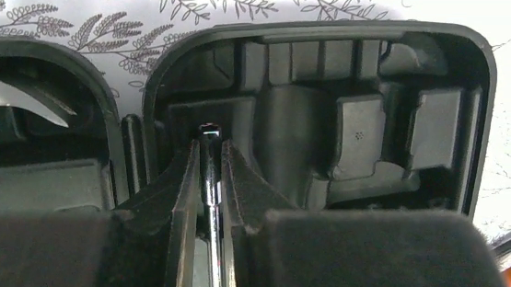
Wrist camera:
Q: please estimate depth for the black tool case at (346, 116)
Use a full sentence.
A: The black tool case at (346, 116) lies at roughly 6 in from the camera.
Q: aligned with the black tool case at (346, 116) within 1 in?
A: Nope.
